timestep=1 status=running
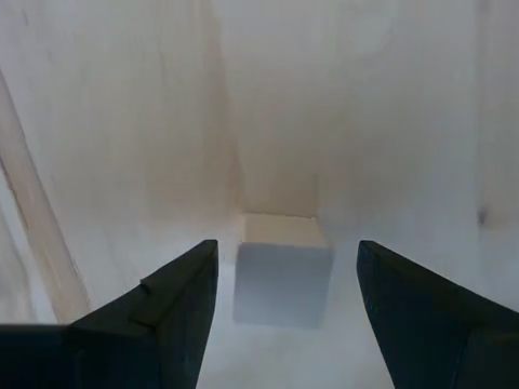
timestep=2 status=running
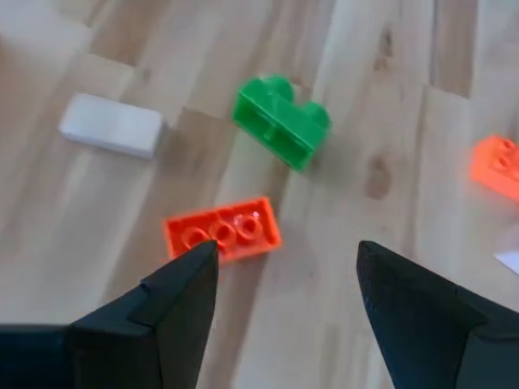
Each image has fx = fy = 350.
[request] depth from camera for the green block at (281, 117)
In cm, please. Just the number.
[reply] 22.7
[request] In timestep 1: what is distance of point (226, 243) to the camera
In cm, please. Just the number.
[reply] 13.5
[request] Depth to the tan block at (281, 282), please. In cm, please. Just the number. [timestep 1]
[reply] 11.3
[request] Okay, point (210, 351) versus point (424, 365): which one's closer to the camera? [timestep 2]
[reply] point (424, 365)
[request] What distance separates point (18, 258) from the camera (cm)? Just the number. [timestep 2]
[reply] 20.5
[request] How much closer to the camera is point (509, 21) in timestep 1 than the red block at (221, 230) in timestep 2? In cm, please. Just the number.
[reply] 9.2
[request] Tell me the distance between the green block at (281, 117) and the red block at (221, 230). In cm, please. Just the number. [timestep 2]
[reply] 8.2
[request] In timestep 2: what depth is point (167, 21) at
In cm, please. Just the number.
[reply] 27.6
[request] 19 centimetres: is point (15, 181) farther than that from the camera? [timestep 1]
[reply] nope
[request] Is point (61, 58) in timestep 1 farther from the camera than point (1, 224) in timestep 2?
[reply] nope
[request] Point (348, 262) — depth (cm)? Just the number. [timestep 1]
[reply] 13.9
